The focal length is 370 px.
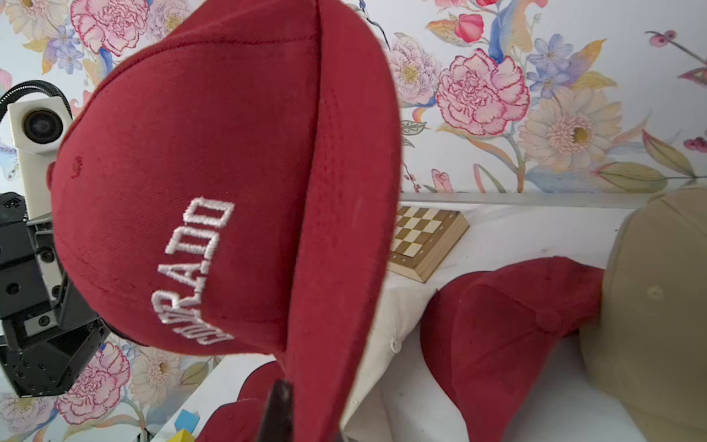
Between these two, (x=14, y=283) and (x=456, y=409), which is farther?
(x=456, y=409)

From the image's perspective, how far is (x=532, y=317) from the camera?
1.047ft

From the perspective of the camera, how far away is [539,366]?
1.012ft

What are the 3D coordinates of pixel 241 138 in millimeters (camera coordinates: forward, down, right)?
(96, -21, -31)

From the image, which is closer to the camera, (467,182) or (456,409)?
(456,409)

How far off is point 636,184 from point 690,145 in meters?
0.072

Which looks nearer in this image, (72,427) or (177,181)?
(177,181)

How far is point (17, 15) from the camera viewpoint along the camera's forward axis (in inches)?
24.09

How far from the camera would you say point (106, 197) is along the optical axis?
10.2 centimetres

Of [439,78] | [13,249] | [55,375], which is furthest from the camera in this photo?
[439,78]

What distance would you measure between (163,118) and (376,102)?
0.062 meters

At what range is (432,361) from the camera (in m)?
0.467

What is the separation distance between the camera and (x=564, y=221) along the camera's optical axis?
0.518 meters

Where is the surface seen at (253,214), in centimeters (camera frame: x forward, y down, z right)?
(9.9, -0.2, -2.8)

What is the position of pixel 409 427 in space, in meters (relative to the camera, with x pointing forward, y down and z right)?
(0.432, 0.208, 0.057)

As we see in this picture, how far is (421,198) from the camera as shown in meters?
0.826

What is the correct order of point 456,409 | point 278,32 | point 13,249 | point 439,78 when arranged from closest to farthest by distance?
point 278,32 → point 13,249 → point 456,409 → point 439,78

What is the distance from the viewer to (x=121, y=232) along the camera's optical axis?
103 mm

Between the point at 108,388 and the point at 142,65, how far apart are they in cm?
88.8

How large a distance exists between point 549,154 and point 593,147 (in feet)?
0.182

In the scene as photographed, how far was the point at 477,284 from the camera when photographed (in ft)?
1.256

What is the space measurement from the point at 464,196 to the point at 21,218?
26.23 inches

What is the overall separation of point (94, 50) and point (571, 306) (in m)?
0.894
